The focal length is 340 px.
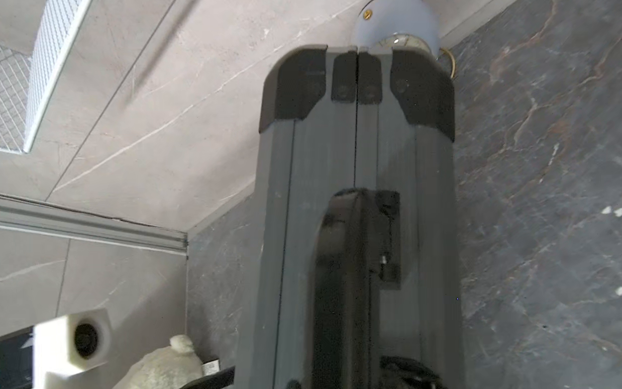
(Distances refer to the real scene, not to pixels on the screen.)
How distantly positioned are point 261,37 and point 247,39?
15 mm

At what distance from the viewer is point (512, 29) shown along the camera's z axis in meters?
0.318

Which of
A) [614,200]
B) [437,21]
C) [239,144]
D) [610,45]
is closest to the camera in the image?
[614,200]

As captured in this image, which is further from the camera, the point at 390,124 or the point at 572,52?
the point at 572,52

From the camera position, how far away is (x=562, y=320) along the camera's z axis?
23.2 cm

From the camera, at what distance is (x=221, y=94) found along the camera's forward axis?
428 millimetres

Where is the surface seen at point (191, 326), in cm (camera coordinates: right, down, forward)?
(-20.2, 21.2, 60.1)

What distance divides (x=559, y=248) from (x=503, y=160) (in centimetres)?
8.6

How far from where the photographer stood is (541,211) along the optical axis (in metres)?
0.260

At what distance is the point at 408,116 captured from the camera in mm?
144

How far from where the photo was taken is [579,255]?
235 millimetres

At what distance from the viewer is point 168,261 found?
739 mm

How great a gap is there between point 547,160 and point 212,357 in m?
0.514

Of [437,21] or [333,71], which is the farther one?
[437,21]

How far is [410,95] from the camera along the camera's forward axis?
146 millimetres

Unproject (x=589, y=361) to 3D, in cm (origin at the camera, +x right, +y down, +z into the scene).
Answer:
(19.7, 11.0, 21.5)

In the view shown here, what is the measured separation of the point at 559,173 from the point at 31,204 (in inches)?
28.48
